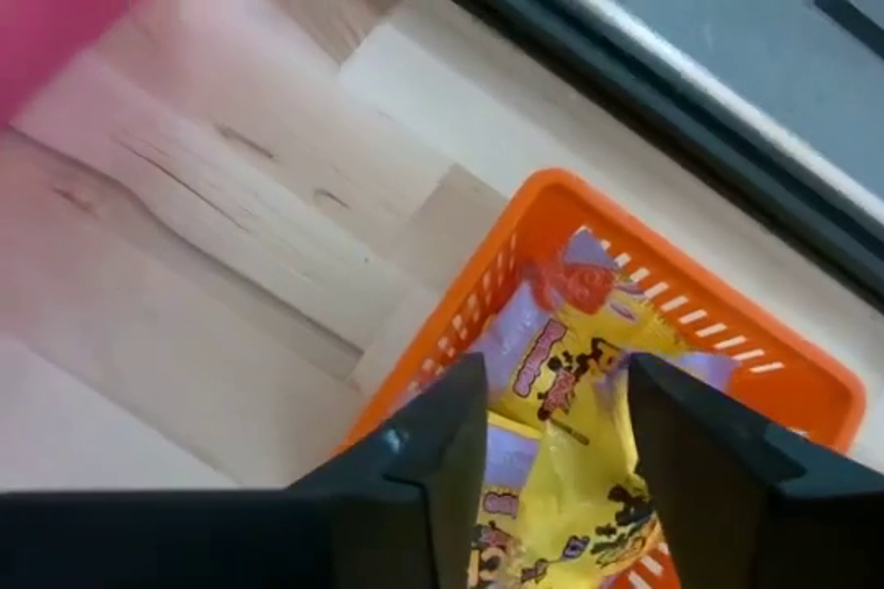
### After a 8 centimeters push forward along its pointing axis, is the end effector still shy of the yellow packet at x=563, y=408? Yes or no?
no

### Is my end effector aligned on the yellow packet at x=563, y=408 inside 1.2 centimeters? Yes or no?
no

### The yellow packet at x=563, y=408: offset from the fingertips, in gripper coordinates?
right: 0.1 centimeters, down: 2.7 centimeters, forward: 3.2 centimeters

